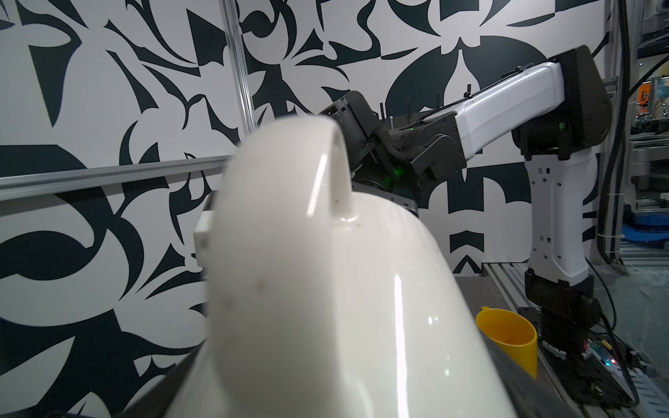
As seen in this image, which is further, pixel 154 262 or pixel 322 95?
pixel 322 95

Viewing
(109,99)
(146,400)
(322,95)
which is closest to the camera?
(146,400)

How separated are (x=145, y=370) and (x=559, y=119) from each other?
0.86 meters

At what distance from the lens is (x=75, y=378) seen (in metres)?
0.40

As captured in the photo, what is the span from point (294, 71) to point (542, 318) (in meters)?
0.90

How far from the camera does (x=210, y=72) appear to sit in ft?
2.37

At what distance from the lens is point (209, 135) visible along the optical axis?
0.70m

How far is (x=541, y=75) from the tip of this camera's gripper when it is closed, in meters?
0.38

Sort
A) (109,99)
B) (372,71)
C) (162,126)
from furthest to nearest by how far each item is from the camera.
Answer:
(372,71), (162,126), (109,99)

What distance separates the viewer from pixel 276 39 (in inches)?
31.59

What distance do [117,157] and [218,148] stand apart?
0.921 ft

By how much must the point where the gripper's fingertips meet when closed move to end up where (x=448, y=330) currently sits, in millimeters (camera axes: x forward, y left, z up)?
(-30, -30, 17)

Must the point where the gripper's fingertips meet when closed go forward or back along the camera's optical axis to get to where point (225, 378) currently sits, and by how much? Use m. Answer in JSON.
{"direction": "back", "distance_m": 0.037}

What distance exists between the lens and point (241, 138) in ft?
2.79

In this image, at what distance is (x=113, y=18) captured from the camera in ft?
1.57

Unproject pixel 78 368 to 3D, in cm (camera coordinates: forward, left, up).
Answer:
(40.0, 45.1, -26.8)

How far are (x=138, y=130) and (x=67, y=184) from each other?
0.587ft

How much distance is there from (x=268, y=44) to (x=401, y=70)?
1.544 ft

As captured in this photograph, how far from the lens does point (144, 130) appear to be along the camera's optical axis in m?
0.53

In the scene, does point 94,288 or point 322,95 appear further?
point 322,95

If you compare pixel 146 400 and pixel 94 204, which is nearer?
pixel 146 400

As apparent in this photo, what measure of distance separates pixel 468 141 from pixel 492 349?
0.825 feet

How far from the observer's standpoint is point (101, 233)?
17.60 inches

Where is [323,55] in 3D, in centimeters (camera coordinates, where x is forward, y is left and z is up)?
(76.9, 5.8, 45.2)

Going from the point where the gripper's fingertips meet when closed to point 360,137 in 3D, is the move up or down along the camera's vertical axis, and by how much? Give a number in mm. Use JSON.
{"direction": "up", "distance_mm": 108}

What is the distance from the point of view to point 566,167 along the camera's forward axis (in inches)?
13.00

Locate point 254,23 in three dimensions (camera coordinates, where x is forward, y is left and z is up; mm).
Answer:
(813, 302, 583)
